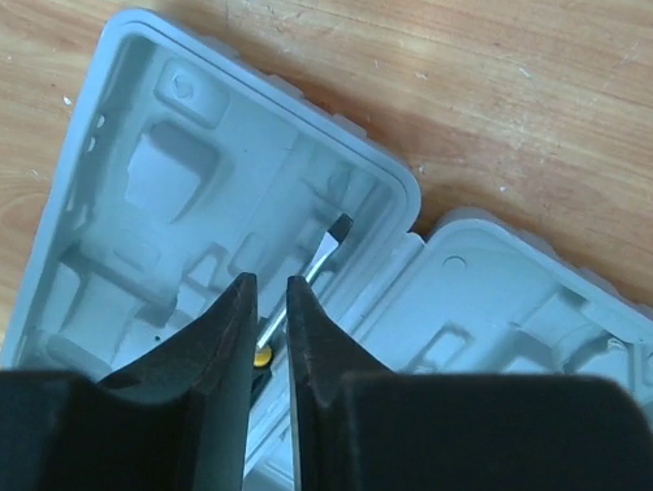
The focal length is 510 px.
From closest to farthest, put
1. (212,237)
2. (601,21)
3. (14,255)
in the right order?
(601,21)
(212,237)
(14,255)

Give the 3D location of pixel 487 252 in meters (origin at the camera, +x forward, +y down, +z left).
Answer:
(0.194, 0.002, -0.060)

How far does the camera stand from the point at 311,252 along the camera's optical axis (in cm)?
20.2

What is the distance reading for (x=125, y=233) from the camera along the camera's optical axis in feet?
0.700

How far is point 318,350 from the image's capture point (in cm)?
9.0

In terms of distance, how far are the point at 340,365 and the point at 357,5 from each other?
127mm

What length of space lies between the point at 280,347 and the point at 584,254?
0.400 feet

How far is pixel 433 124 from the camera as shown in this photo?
0.178m

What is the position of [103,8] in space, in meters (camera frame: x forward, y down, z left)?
(0.177, -0.087, 0.082)

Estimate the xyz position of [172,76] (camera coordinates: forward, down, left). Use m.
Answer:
(0.182, -0.063, 0.057)

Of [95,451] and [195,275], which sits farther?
[195,275]

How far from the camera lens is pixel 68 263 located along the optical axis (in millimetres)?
215

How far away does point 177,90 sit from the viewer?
0.604 feet

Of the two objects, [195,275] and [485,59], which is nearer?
[485,59]

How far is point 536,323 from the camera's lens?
20.2 cm

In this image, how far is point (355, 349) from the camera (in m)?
0.092

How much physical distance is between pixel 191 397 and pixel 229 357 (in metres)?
0.026

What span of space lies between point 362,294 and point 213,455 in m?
0.122

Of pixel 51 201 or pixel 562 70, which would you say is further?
pixel 51 201

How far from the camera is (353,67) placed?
0.173m

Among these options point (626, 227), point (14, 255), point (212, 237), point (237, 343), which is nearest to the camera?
point (237, 343)

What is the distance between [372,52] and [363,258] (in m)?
0.072

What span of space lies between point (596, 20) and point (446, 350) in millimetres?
131
